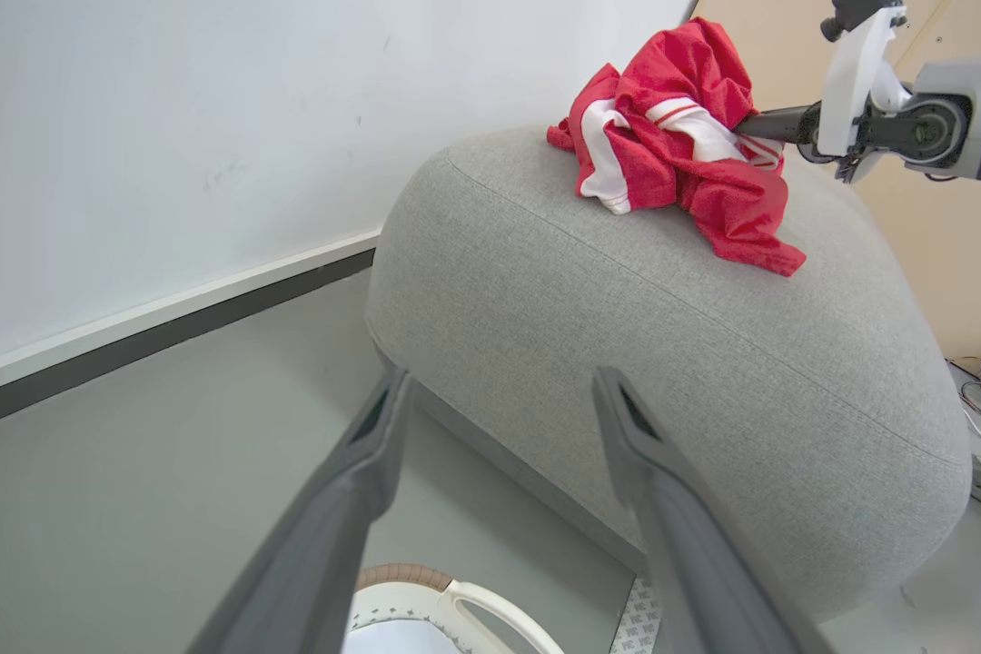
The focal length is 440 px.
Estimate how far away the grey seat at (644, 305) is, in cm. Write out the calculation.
Actual span: about 51.4 cm
Edges: (444, 151), (945, 536)
Apparent span = sqrt((945 - 444)^2 + (536 - 151)^2) = 632 px
Depth = focal length * actual span / apparent span = 440 * 51.4 / 632 = 35.8 cm
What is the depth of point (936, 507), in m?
0.303
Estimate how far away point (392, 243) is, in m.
0.438
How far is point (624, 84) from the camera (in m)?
0.348
